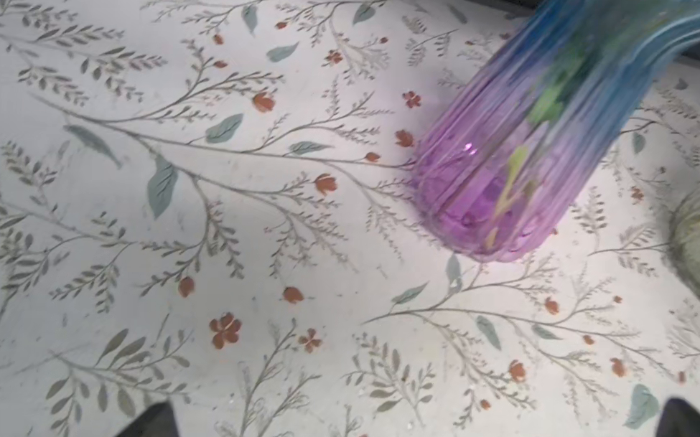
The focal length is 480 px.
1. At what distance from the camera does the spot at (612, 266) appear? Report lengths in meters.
about 0.353 m
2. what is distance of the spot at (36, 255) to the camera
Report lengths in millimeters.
about 277 mm
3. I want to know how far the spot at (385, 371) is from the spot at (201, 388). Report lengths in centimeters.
about 9.6 cm
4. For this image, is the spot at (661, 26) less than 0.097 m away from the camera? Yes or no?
no
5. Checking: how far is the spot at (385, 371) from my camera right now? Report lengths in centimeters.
about 28.6 cm
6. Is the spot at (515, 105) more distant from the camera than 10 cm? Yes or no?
yes
